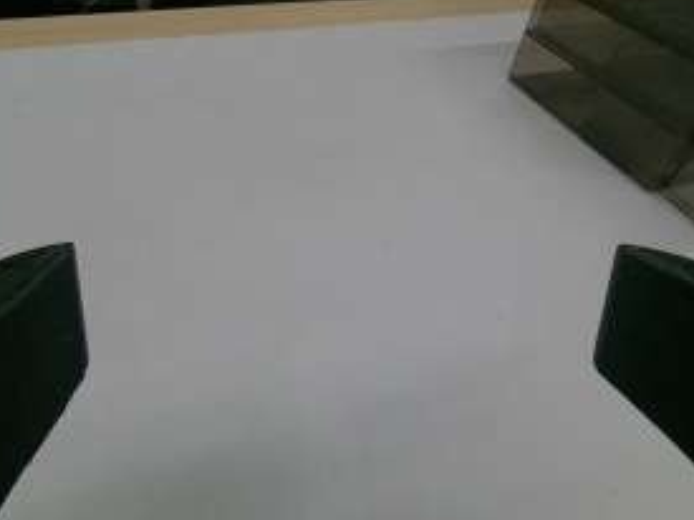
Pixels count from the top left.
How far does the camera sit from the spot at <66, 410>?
0.174 m
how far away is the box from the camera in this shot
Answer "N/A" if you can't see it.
0.299 m
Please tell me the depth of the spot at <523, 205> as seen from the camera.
0.295 m
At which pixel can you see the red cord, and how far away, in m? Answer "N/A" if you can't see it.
N/A
